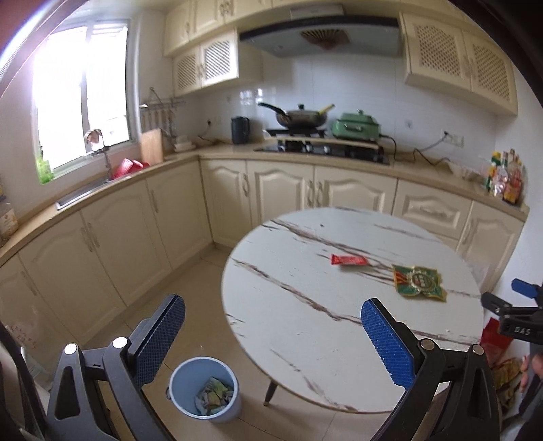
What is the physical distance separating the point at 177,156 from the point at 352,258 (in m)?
1.54

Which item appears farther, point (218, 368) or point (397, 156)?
point (397, 156)

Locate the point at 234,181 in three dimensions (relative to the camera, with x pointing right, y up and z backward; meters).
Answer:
(-0.237, 0.393, -1.428)

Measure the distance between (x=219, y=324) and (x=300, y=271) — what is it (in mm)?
938

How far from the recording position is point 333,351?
0.23 m

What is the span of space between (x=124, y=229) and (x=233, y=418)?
1.16 meters

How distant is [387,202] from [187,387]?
48.74 inches

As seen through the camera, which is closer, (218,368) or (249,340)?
(249,340)

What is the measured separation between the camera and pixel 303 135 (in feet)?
3.95

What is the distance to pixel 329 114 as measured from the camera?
141.6 cm

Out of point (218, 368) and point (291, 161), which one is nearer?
point (218, 368)

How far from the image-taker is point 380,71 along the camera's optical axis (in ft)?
3.45

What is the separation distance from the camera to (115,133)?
140.0 centimetres

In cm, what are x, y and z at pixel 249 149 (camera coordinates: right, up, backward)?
(-13.9, 60.6, -137.8)

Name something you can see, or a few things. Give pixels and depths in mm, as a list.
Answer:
- light blue bin (204, 388): 734 mm
- countertop (334, 160): 1037 mm
- small red wrapper (349, 260): 364 mm
- round white marble table (305, 326): 262 mm

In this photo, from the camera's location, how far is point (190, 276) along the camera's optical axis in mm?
1490

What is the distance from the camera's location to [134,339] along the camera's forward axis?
2.63 inches

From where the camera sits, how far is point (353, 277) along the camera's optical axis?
1.077 feet
